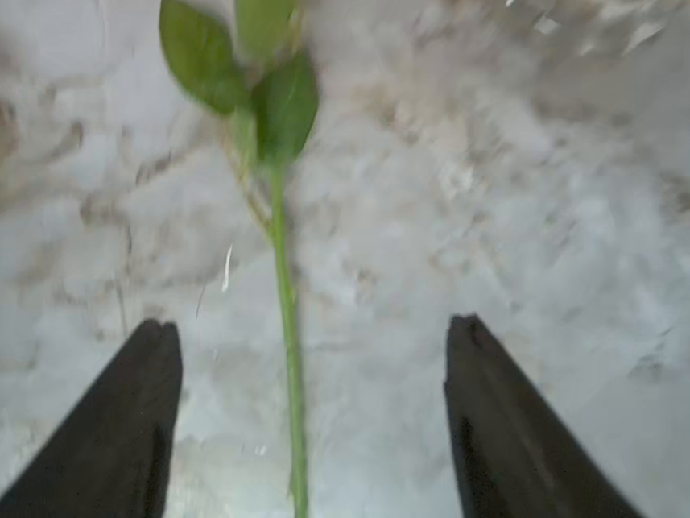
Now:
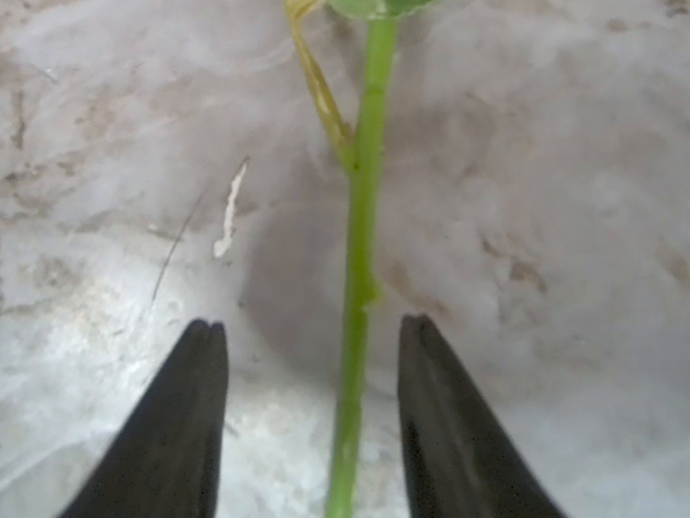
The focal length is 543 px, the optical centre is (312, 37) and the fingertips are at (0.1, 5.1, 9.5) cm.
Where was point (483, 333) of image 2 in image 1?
[350, 309]
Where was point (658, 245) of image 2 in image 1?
[423, 252]
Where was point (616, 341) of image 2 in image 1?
[412, 302]
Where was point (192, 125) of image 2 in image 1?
[206, 230]
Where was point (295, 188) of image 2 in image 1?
[255, 253]
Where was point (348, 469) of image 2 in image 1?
[296, 387]
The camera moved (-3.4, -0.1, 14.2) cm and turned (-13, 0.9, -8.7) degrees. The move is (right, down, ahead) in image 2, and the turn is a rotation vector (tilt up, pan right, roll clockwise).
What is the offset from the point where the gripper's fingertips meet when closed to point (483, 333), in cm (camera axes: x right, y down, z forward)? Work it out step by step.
Same point in image 1: (350, 309)
Lens distortion: small
Corrected for the turn = (350, 309) rotated by (13, -0.9, 8.7) degrees = (309, 170)
Shift in x = 309 − 483 = -174 px
Pixels from centre = 309 − 312 = -3 px
Depth = (focal length × move right − pixels from centre × move ahead) / shift = (543 × (-3.4) − (-3) × 14.2) / (-174) = (-1846.2 − (-42.6)) / (-174) = -1803.6 / (-174) = 10.4 cm
Right of the camera ≈ 3.3 cm
Down from the camera ≈ 5.3 cm
From the fingertips = (right, down, depth) − fingertips = (3.3, 5.3, 10.4) − (0.1, 5.1, 9.5) = (3.2, 0.2, 0.9) cm
Between the fingers? maybe
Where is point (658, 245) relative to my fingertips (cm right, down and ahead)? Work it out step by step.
Same point in image 1: (423, 252)
Lens distortion: small
Corrected for the turn = (423, 252) rotated by (13, -0.9, 8.7) degrees = (385, 132)
Shift in x = 385 − 658 = -273 px
Pixels from centre = 385 − 312 = 73 px
Depth = (focal length × move right − pixels from centre × move ahead) / shift = (543 × (-3.4) − 73 × 14.2) / (-273) = (-1846.2 − 1036.6) / (-273) = -2882.8 / (-273) = 10.6 cm
Right of the camera ≈ 6.8 cm
Down from the camera ≈ 3.8 cm
From the fingertips = (right, down, depth) − fingertips = (6.8, 3.8, 10.6) − (0.1, 5.1, 9.5) = (6.7, -1.3, 1.1) cm
Between the fingers? no
